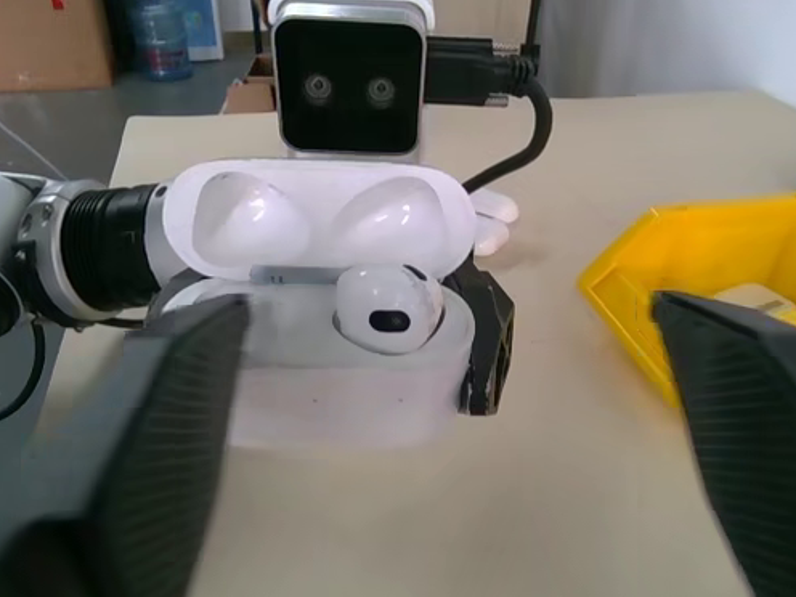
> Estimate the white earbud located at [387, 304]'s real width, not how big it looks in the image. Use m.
0.022 m
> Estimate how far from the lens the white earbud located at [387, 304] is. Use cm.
12.8 cm
